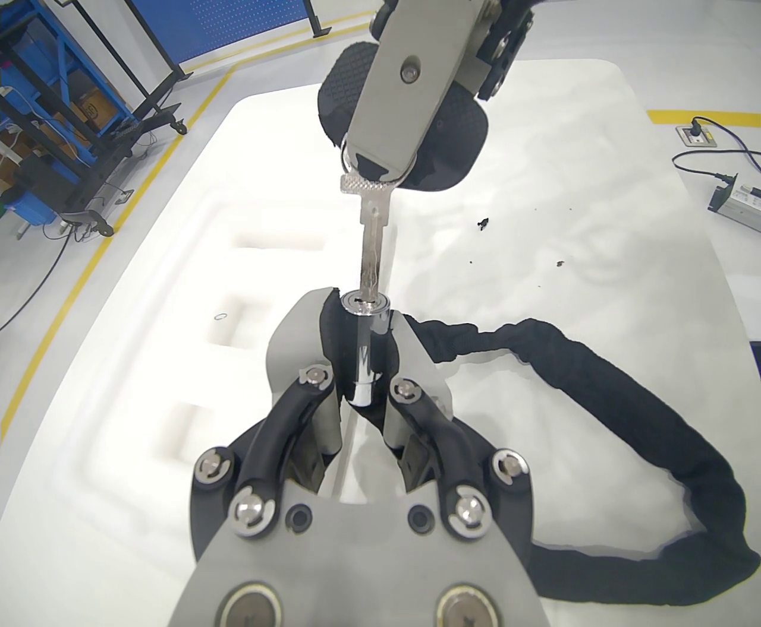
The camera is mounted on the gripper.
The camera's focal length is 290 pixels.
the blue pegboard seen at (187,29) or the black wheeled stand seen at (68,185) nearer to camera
The black wheeled stand.
